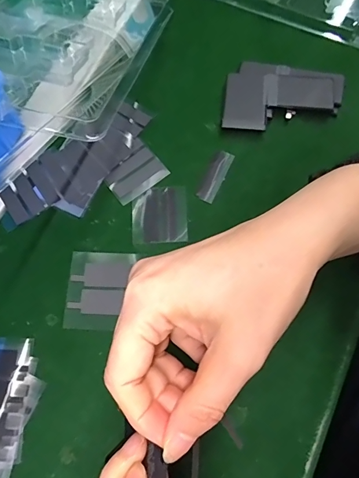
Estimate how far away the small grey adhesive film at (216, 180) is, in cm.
32.6
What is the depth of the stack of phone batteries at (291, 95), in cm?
34.3
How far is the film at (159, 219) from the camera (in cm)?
31.6
